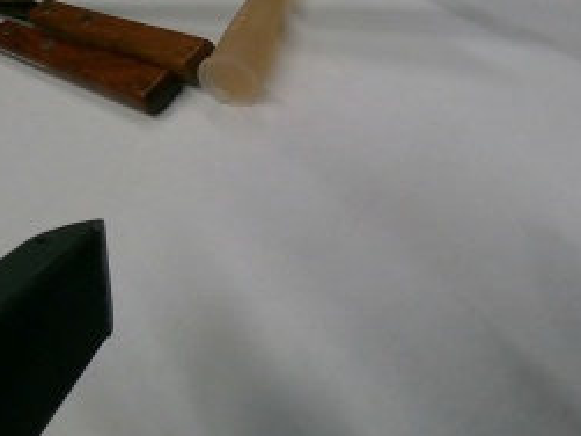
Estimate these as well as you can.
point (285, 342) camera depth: 121 millimetres
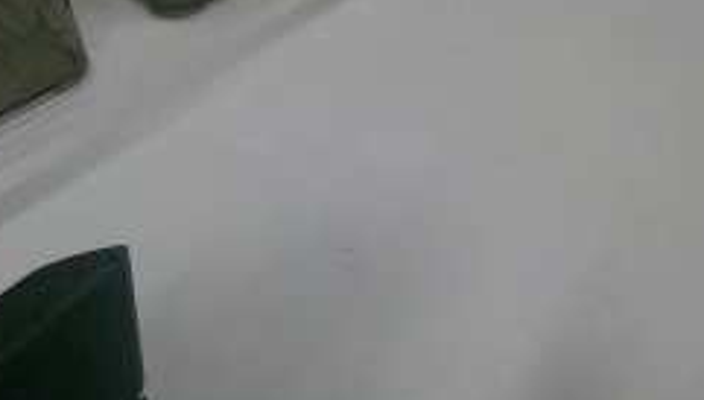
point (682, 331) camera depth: 153 millimetres
